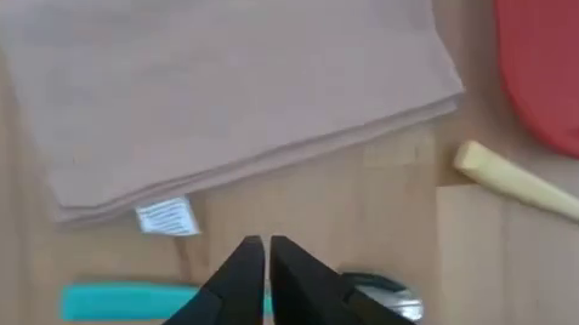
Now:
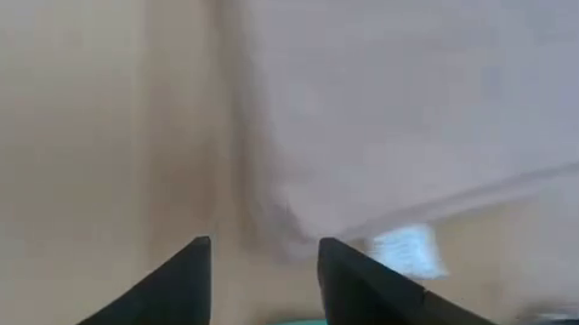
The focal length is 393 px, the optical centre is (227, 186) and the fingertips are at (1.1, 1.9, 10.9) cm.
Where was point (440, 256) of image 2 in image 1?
[195, 220]
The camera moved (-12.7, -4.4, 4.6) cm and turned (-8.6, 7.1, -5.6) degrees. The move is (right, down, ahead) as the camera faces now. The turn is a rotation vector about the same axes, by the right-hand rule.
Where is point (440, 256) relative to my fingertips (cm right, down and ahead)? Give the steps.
Same point in image 1: (195, 220)
Lens distortion: small
Corrected for the turn = (195, 220) rotated by (8.6, -7.1, 5.6) degrees = (145, 155)
Shift in x = 145 − 440 = -295 px
Pixels from centre = 145 − 227 = -82 px
Depth = (focal length × move right − pixels from centre × move ahead) / shift = (393 × (-12.7) − (-82) × 4.6) / (-295) = (-4991.1 − (-377.2)) / (-295) = -4613.9 / (-295) = 15.6 cm
Right of the camera = (x − centre x) × depth / focal length = (440 − 227) × 15.6 / 393 = 8.5 cm
Down from the camera = (y − centre y) × depth / focal length = (256 − 186) × 15.6 / 393 = 2.8 cm
Offset = (right, down, depth) − fingertips = (8.5, 2.8, 15.6) − (1.1, 1.9, 10.9) = (7.4, 0.9, 4.7) cm
Between the fingers? no
